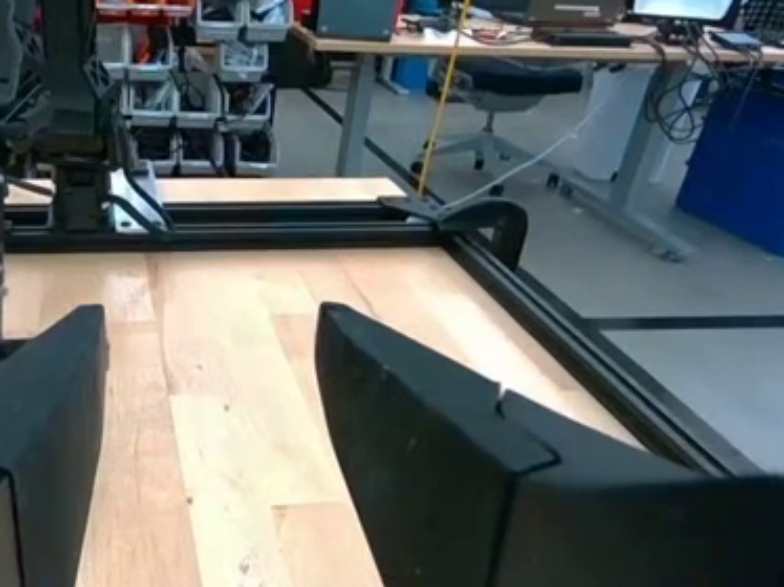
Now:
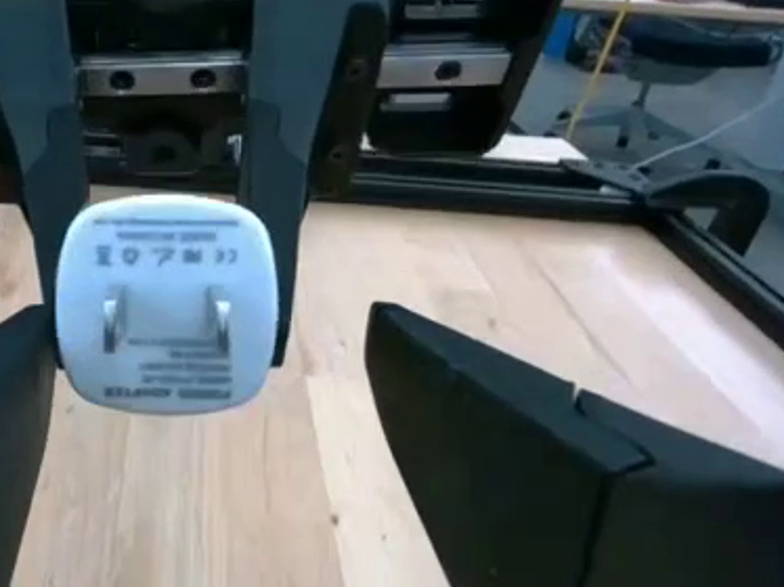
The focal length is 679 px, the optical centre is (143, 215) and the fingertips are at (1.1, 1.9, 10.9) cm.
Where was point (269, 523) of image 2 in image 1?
[138, 505]
